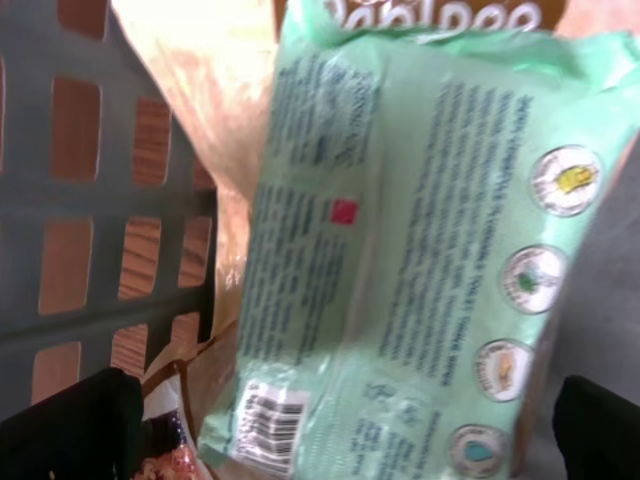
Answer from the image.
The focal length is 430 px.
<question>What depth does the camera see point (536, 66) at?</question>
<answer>The camera is 8.2 centimetres from point (536, 66).</answer>
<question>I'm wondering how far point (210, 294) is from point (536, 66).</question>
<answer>Around 13.0 centimetres, point to point.</answer>
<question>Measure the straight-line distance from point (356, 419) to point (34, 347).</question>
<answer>About 8.5 centimetres, straight-line.</answer>
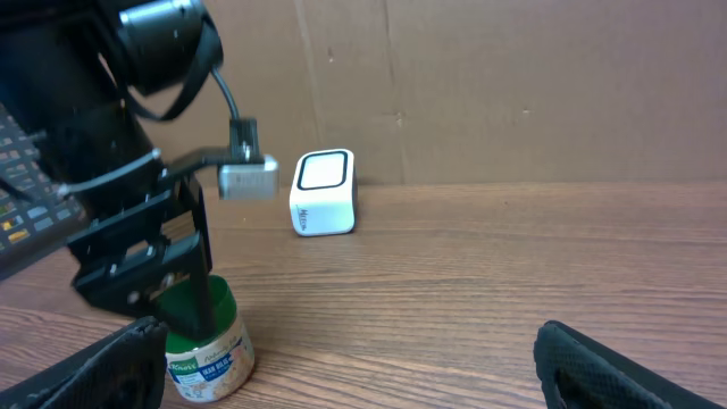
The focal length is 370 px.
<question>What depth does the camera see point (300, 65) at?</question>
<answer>The camera is 61.8 centimetres from point (300, 65).</answer>
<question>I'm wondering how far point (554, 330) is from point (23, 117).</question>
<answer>Around 26.9 centimetres, point to point.</answer>
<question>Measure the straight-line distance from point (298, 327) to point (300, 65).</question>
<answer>About 43.7 centimetres, straight-line.</answer>
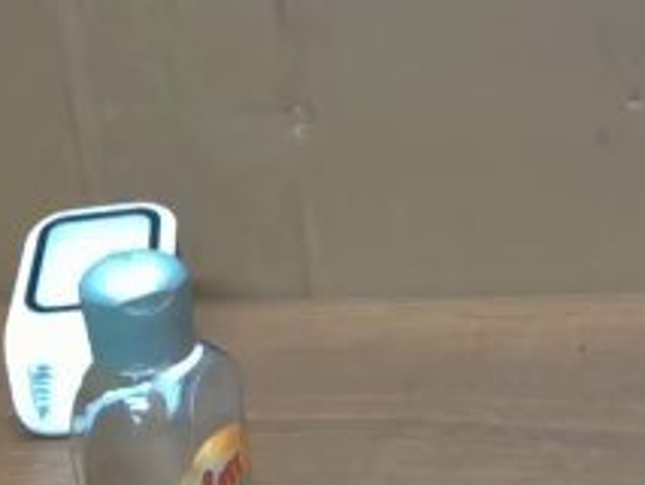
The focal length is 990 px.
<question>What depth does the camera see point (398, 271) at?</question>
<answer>The camera is 64.1 centimetres from point (398, 271).</answer>
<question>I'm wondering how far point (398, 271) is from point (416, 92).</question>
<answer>Around 11.4 centimetres, point to point.</answer>
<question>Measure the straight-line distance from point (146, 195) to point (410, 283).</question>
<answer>About 18.3 centimetres, straight-line.</answer>
